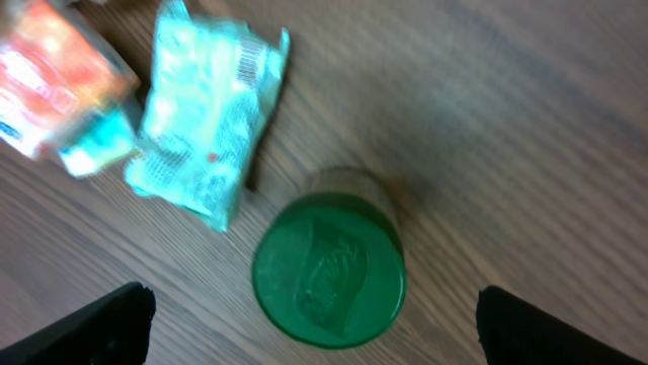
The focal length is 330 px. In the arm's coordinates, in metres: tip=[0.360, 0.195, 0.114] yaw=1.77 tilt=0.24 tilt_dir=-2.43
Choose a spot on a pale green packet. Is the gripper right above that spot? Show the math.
Pale green packet: pixel (217, 74)
Where the gripper would land: (329, 263)
Error right in the picture ≈ -0.074 m
Error up in the picture ≈ 0.073 m
Picture right, in the arm's axes = (cos(yaw), sin(yaw)) = (cos(1.77), sin(1.77)) = (-0.198, 0.980)
Picture up, in the arm's axes = (-sin(yaw), cos(yaw)) = (-0.980, -0.198)
Move = error right × picture right + error up × picture up = -0.074 × (-0.198, 0.980) + 0.073 × (-0.980, -0.198) = (-0.057, -0.087) m
New position = tip + move = (0.360, 0.195) + (-0.057, -0.087) = (0.303, 0.108) m
Length of the move = √((-0.057)² + (-0.087)²) = 0.104 m
Lined up (within 0.02 m)? 0.104 ≥ 0.02, so no
